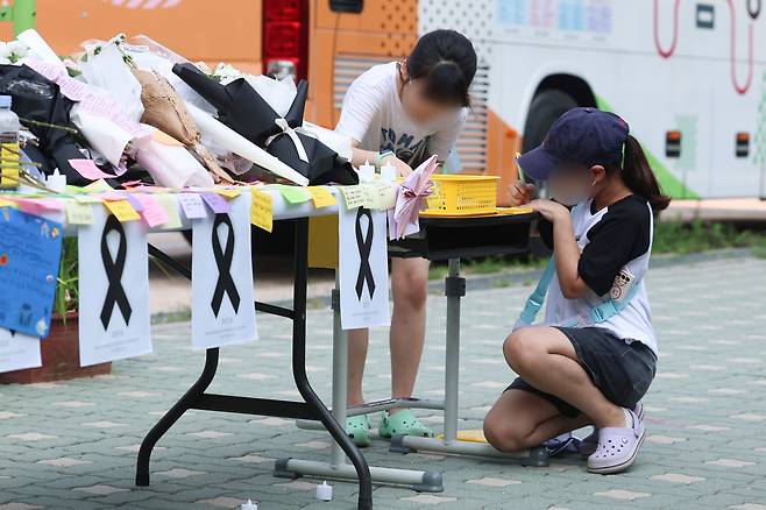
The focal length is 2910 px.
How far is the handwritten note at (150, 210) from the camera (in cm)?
685.7
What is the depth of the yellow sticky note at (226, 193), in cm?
741.3
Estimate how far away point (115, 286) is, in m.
6.721
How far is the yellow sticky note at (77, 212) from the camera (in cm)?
647.4
